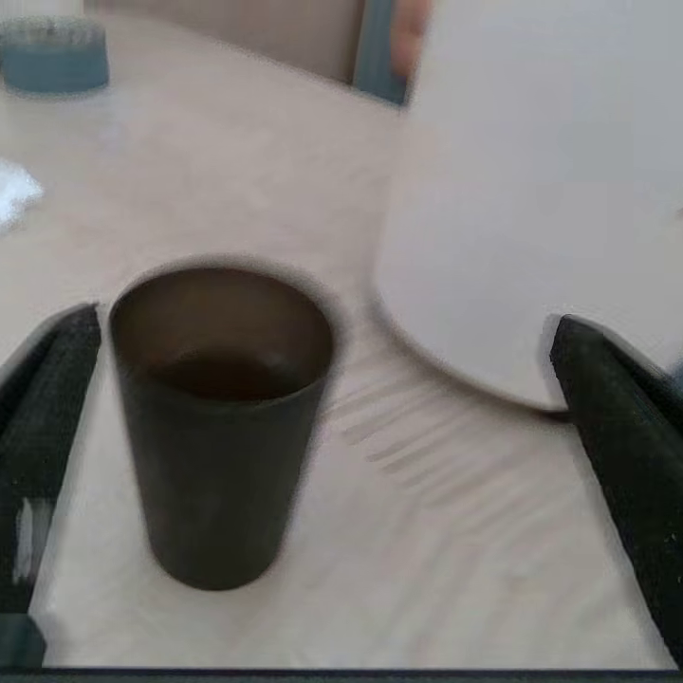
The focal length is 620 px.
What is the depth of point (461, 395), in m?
0.364
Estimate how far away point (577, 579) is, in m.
0.273
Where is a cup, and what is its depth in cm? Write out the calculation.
Location: (220, 330)
Endpoints: (211, 265), (264, 571)
Size in the image = sqrt((264 - 211)^2 + (571 - 265)^2) = 311 px
Real size: about 12.6 cm
Depth = focal length * real size / size in the image = 620 * 12.6 / 311 = 25.1 cm
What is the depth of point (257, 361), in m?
0.248
